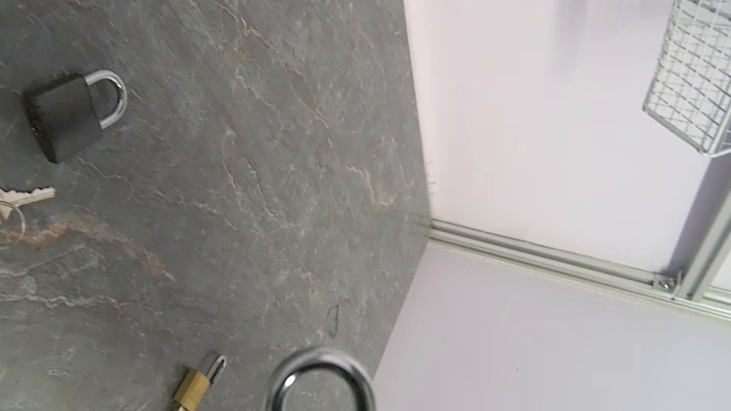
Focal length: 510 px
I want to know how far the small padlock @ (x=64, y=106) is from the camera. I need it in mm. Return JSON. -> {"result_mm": 240}
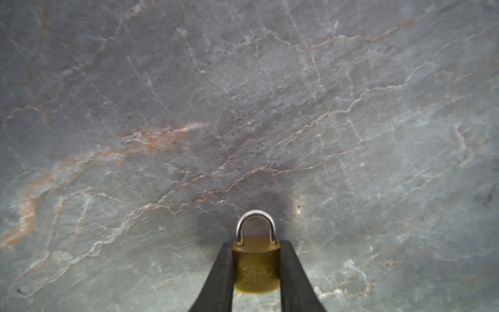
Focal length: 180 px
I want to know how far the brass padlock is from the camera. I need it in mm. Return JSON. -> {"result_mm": 85}
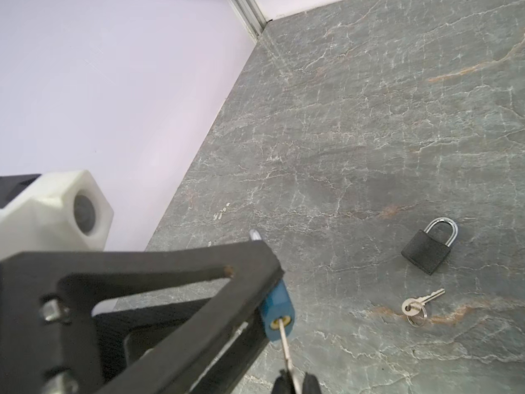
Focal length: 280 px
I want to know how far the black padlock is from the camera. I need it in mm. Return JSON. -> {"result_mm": 256}
